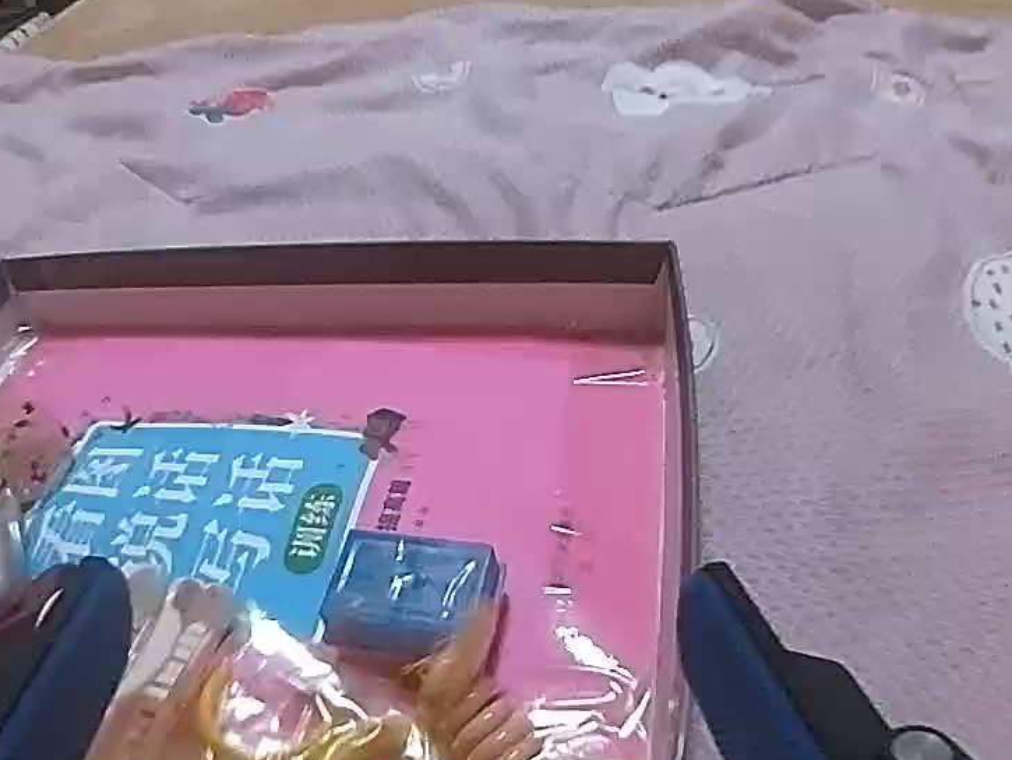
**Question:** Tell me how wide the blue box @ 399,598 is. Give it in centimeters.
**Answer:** 3.8 cm

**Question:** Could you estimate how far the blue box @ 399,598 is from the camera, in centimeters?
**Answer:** 21.1 cm

